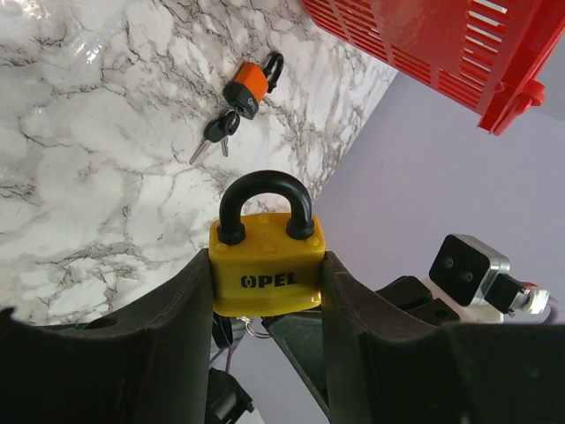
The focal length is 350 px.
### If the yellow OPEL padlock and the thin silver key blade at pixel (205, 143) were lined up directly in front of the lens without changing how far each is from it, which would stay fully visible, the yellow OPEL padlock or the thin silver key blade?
The yellow OPEL padlock

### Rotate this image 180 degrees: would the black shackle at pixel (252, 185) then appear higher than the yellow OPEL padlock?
No

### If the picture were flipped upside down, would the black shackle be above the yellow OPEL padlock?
No

